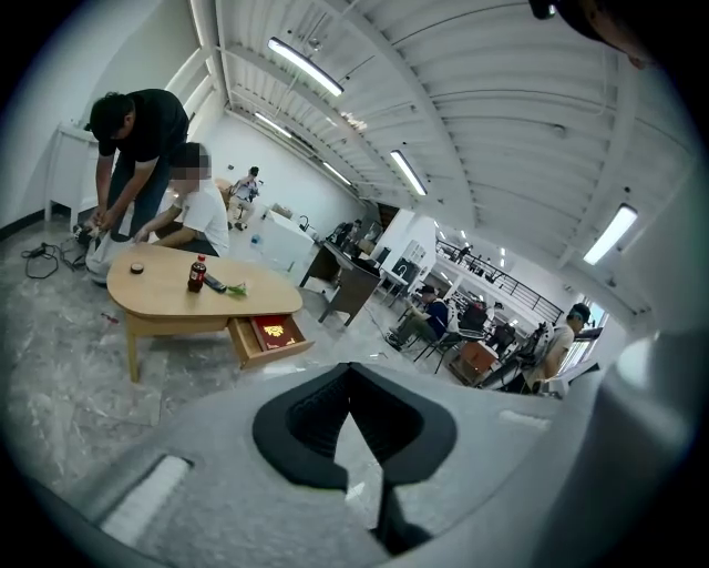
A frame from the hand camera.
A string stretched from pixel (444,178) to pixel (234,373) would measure 3.9 m.
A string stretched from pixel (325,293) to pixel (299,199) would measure 4.0 m.
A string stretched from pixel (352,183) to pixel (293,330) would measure 5.6 m.
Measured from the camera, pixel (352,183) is 5.2 m away.
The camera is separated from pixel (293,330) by 0.9 m.
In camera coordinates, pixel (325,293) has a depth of 2.6 m.
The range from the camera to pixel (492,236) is 2.8 m.
